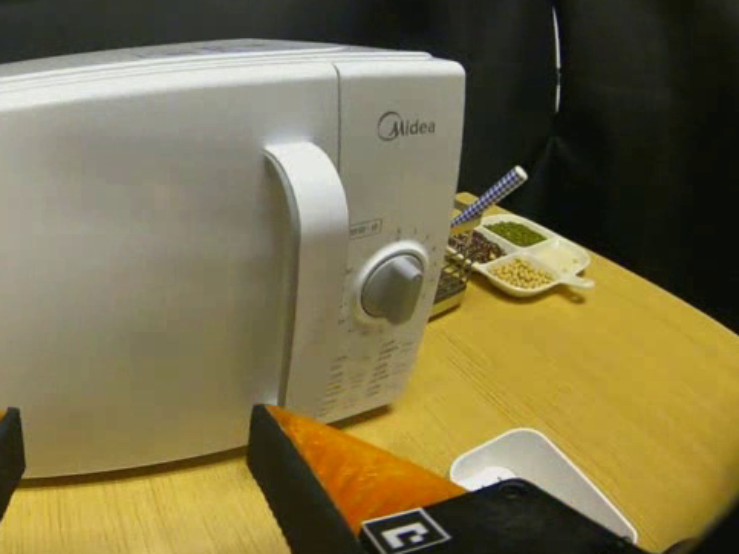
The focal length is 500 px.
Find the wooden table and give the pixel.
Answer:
(599, 381)

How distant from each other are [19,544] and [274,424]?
189 mm

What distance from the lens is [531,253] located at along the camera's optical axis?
21.57 inches

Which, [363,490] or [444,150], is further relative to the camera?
[444,150]

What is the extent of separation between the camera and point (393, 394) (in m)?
0.319

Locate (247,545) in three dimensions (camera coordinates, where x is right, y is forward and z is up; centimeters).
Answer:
(-4.5, 22.2, -16.3)

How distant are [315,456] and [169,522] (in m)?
0.166

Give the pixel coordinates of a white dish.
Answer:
[537,466]

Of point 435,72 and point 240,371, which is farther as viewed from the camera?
point 240,371

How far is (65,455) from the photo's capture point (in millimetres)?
207

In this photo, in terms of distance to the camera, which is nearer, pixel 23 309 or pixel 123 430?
pixel 23 309

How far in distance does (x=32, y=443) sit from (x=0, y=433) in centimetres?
12.2

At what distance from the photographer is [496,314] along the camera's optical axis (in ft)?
1.517

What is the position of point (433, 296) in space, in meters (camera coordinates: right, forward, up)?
(0.037, 0.274, -0.012)

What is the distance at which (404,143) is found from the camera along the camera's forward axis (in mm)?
204

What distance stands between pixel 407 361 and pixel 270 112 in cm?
19.4

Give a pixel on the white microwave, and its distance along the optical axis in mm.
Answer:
[32, 259], 144 mm

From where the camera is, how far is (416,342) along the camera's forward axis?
0.961 ft

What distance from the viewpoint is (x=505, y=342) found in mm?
424

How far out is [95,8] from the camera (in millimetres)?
412
